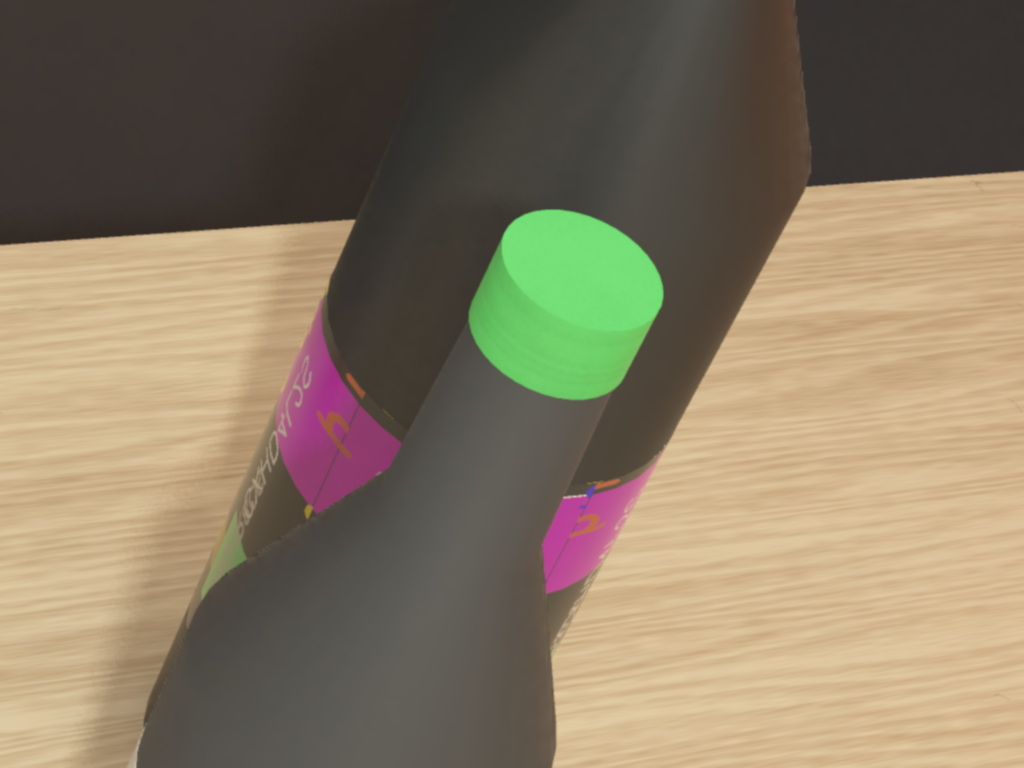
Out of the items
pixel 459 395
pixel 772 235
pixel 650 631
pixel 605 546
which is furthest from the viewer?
pixel 650 631

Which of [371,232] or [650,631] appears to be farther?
[650,631]

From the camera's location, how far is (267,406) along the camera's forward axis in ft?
3.31

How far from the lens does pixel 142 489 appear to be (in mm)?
967

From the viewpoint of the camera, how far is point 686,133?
2.407 ft

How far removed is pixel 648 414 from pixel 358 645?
159mm

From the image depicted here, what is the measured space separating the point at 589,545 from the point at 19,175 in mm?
721

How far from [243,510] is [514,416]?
0.24 metres

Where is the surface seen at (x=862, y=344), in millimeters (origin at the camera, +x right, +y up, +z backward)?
(113, 13, -1127)

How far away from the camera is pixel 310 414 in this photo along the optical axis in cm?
81.1

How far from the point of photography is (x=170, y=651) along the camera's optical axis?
89.7cm

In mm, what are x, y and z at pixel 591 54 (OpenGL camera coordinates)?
(17, 69, -731)

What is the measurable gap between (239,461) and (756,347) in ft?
0.65

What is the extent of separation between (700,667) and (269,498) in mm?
205

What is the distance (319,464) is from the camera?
81.0cm

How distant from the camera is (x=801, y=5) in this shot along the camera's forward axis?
8.995ft

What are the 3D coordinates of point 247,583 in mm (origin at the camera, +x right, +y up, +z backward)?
(-50, -38, -669)

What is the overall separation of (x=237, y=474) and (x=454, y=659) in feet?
1.14

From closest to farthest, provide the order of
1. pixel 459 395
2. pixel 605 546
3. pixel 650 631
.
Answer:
pixel 459 395 < pixel 605 546 < pixel 650 631

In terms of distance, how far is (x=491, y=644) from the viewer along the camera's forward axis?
2.122ft

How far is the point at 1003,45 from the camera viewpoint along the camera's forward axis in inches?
110.36

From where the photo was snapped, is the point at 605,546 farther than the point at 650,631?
No
